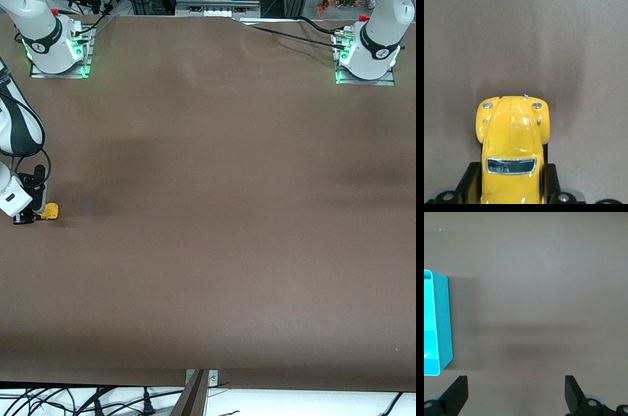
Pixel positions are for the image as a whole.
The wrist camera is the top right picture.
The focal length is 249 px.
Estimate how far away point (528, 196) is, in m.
0.146
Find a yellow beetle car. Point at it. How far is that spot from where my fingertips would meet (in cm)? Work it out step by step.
Where the fingertips would meet: pixel (513, 177), depth ≈ 16.4 cm
Yellow beetle car: pixel (510, 164), depth ≈ 14.6 cm
Ahead = object depth − fingertip depth = 14.6 − 16.4 = -1.8 cm
Right of the fingertips ≈ -0.1 cm
Down from the fingertips ≈ -1.4 cm
Distance = √(ahead² + right² + down²) = √((-1.8)² + (-0.1)² + (-1.4)²) = 2.3 cm
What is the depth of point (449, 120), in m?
0.174
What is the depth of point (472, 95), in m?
0.172
